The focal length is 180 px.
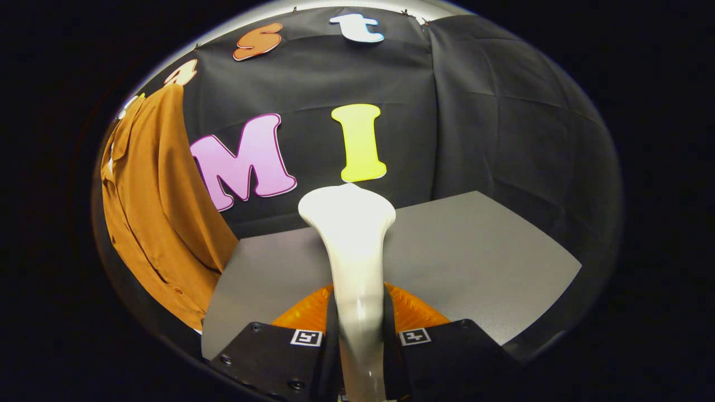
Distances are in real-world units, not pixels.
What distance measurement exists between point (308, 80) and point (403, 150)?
48.2 centimetres

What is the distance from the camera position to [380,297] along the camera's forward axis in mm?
109

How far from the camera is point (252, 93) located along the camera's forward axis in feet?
1.325

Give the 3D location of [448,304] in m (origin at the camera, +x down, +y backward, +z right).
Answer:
(0.116, -0.152, 0.091)

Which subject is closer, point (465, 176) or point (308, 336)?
point (308, 336)

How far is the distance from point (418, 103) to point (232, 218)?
0.904m

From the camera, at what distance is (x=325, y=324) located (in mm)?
78

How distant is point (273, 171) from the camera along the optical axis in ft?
1.861

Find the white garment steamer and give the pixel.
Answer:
(354, 245)

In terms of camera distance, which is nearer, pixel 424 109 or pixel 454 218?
pixel 454 218

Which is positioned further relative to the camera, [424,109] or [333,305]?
[424,109]

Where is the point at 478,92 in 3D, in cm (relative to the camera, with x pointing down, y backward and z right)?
(-50.3, -43.8, 44.1)

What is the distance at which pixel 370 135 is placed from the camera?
622mm

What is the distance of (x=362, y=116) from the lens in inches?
22.65

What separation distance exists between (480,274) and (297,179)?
0.616 m

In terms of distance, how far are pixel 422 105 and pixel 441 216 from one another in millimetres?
585

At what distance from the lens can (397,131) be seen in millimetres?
642

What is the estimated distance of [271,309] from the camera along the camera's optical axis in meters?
0.171
